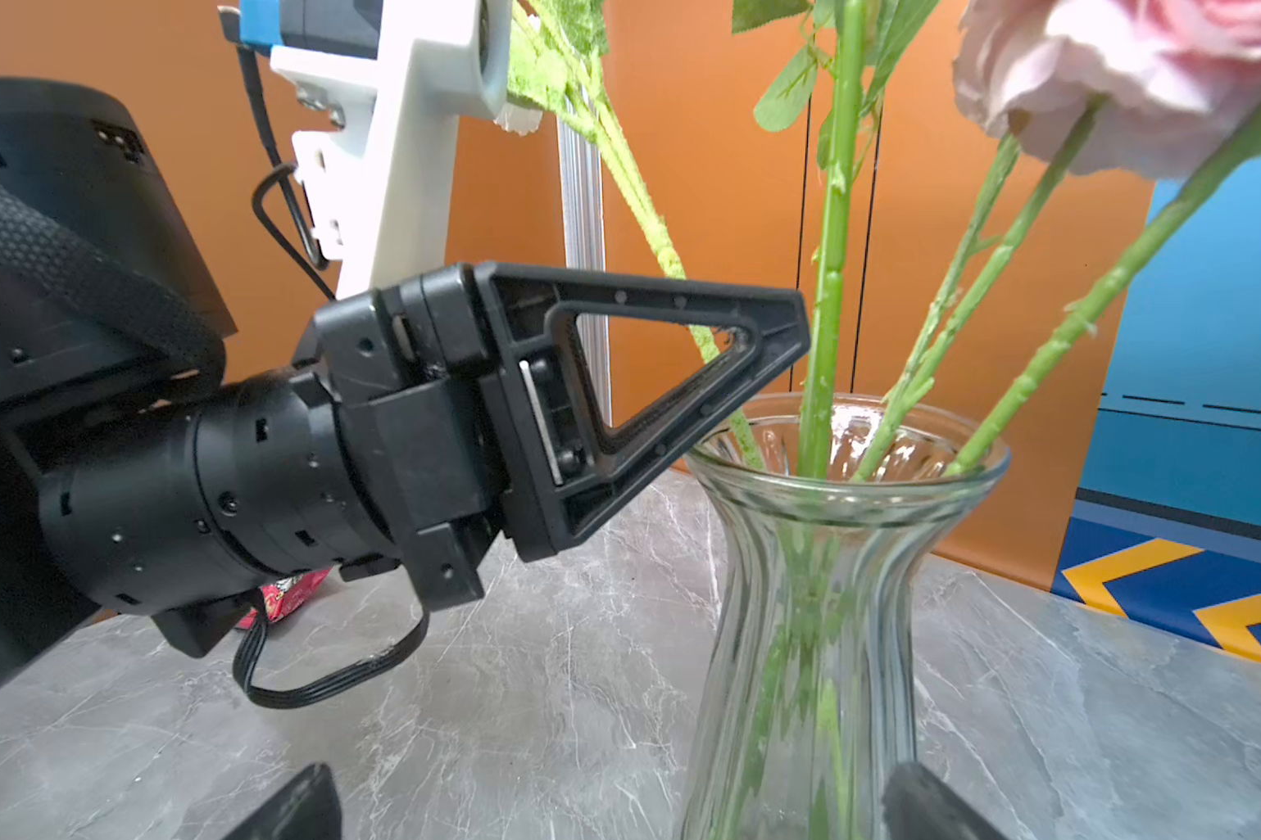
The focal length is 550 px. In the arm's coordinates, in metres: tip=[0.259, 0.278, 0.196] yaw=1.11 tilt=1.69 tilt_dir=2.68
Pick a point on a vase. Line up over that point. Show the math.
Vase: pixel (864, 510)
Spot straight below the gripper: below the picture
Gap right in the picture ~ 0.068 m
Gap up in the picture ~ 0.059 m
Picture right, in the arm's axes = (cos(yaw), sin(yaw)) = (cos(1.11), sin(1.11)) = (0.445, 0.896)
Picture up, in the arm's axes = (-sin(yaw), cos(yaw)) = (-0.896, 0.445)
Move = gap right * picture right + gap up * picture up = 0.068 * (0.445, 0.896) + 0.059 * (-0.896, 0.445) = (-0.023, 0.087) m
Target = tip + move = (0.259, 0.278) + (-0.023, 0.087) = (0.236, 0.365) m
Length of the move = sqrt((-0.023)**2 + 0.087**2) = 0.090 m
Lined up to begin with (within 0.02 m)? 0.090 >= 0.02, so no
